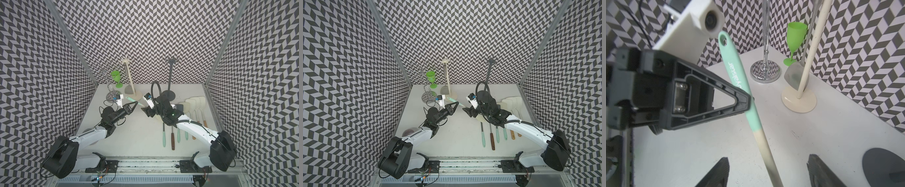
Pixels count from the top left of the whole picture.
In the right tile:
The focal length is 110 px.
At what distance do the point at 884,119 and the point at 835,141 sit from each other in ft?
0.702

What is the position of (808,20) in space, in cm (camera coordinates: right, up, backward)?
(22.4, 28.4, -46.6)

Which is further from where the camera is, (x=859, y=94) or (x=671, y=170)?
(x=859, y=94)

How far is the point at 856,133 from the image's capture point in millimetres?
358

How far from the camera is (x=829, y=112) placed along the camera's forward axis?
1.335 ft

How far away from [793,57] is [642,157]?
709 millimetres

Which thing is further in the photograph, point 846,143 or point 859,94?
point 859,94

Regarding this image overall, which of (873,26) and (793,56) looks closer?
(873,26)

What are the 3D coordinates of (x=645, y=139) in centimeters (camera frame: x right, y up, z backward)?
(-34.3, -13.5, -35.0)

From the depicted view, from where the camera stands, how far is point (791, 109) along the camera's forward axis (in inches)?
16.15

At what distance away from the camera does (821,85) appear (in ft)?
1.615

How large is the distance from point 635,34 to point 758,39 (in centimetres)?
55.4

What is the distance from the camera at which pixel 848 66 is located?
0.404 meters

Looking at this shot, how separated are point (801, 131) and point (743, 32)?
56.0 centimetres

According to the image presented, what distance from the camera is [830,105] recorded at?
1.393 ft

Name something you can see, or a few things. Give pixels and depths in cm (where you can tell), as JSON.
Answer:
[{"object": "cream rack", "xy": [799, 104], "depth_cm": 42.4}, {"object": "grey spatula", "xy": [793, 76]}]

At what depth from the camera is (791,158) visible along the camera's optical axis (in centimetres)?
31.0

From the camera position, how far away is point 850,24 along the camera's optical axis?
1.158ft
